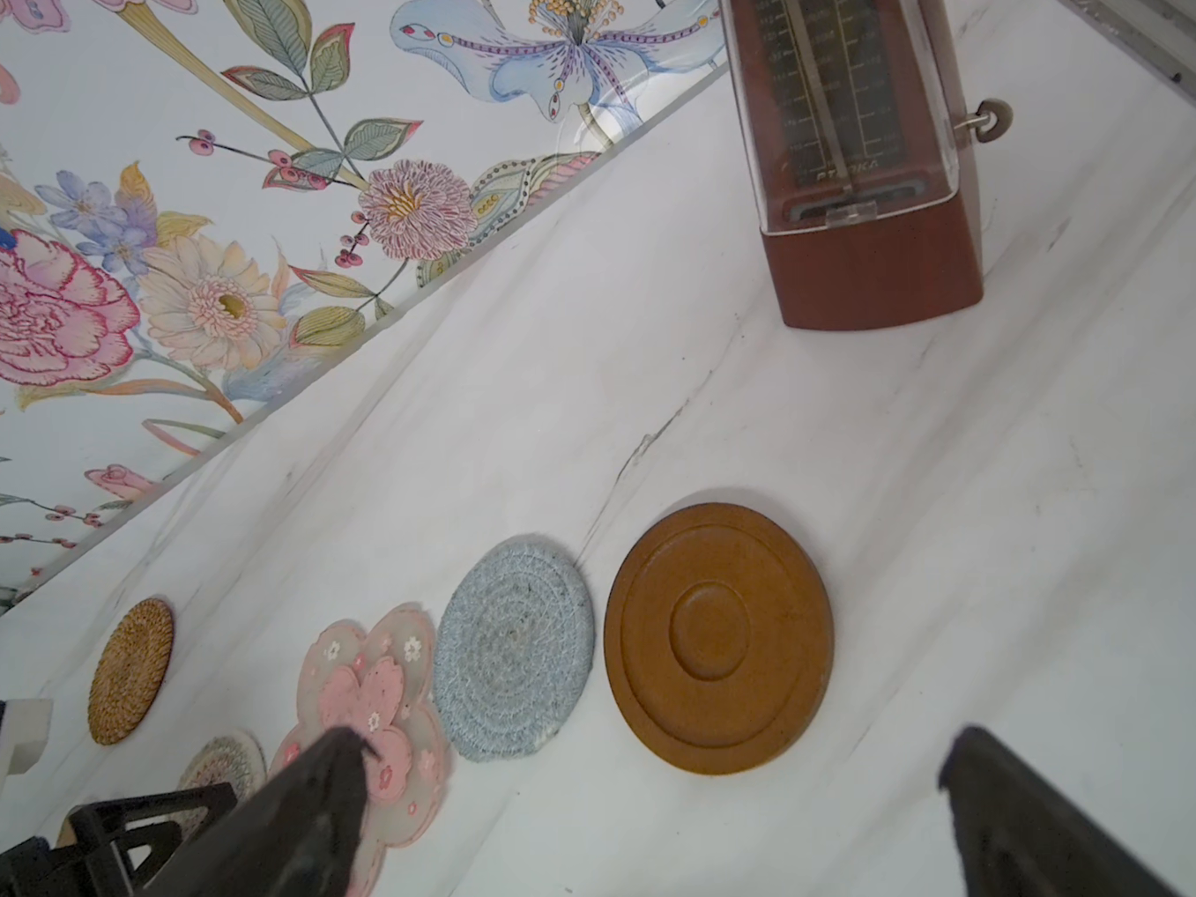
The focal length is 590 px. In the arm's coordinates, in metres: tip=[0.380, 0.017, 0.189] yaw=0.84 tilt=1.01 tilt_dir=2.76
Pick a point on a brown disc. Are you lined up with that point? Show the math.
Brown disc: pixel (720, 626)
Where the gripper would land if it went straight down: (851, 745)
Offset right in the picture ≈ -0.049 m
Offset up in the picture ≈ 0.044 m
Picture right, in the arm's axes = (cos(yaw), sin(yaw)) = (cos(0.84), sin(0.84)) = (0.667, 0.745)
Picture up, in the arm's axes = (-sin(yaw), cos(yaw)) = (-0.745, 0.667)
Move = offset right × picture right + offset up × picture up = -0.049 × (0.667, 0.745) + 0.044 × (-0.745, 0.667) = (-0.065, -0.007) m
Target = tip + move = (0.380, 0.017) + (-0.065, -0.007) = (0.315, 0.010) m
Length of the move = √((-0.065)² + (-0.007)²) = 0.065 m
Lined up (within 0.02 m)? 0.065 ≥ 0.02, so no
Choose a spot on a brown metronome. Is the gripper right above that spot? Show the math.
Brown metronome: pixel (856, 124)
Where the gripper would land if it went straight down: (851, 745)
Offset right in the picture ≈ 0.050 m
Offset up in the picture ≈ 0.193 m
Picture right, in the arm's axes = (cos(yaw), sin(yaw)) = (cos(0.84), sin(0.84)) = (0.667, 0.745)
Picture up, in the arm's axes = (-sin(yaw), cos(yaw)) = (-0.745, 0.667)
Move = offset right × picture right + offset up × picture up = 0.050 × (0.667, 0.745) + 0.193 × (-0.745, 0.667) = (-0.110, 0.166) m
Target = tip + move = (0.380, 0.017) + (-0.110, 0.166) = (0.270, 0.183) m
Length of the move = √((-0.110)² + 0.166²) = 0.199 m
Lined up (within 0.02 m)? 0.199 ≥ 0.02, so no
